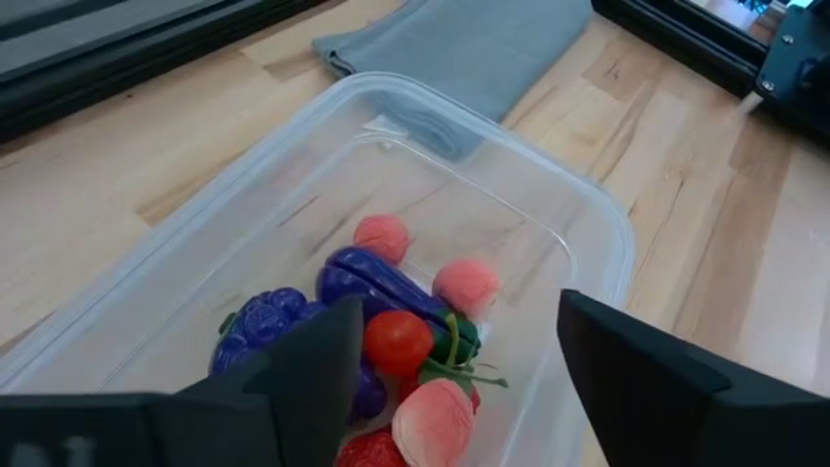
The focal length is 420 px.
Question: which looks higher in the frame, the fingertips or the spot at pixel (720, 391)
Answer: the fingertips

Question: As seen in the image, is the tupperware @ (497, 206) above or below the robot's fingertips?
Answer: above

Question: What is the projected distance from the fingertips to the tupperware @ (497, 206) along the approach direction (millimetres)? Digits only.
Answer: 147

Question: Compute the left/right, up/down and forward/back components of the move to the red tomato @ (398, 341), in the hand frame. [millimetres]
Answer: left 17; down 31; forward 33

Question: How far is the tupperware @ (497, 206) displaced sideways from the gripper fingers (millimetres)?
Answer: right 36

